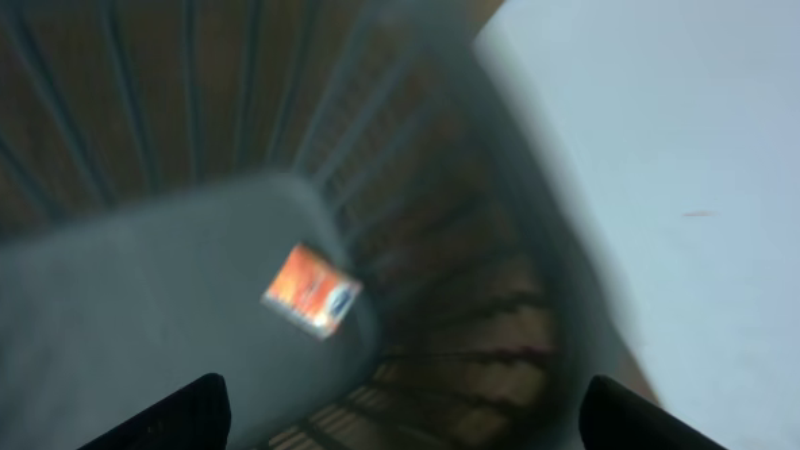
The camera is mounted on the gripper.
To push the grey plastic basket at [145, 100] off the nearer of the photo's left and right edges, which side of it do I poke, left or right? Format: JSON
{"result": "right"}
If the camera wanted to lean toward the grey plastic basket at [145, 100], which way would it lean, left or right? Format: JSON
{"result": "left"}
